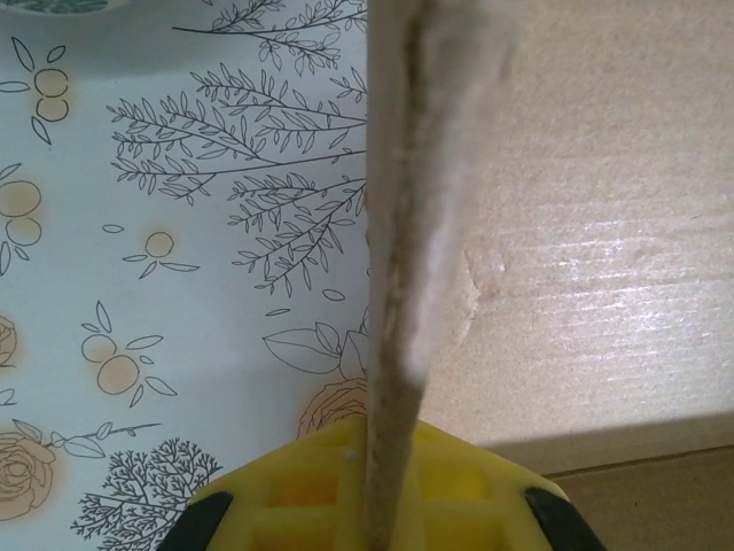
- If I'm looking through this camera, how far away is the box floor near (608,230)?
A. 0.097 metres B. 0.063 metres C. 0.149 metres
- C
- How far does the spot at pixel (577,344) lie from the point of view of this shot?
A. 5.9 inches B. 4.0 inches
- A
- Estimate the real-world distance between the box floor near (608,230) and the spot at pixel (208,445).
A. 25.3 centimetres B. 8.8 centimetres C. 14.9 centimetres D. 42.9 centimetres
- C
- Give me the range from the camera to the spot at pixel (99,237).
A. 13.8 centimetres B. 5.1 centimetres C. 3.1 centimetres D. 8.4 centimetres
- A
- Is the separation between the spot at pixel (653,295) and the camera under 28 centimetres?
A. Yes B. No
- A
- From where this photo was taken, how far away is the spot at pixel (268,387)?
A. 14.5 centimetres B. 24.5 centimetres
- A
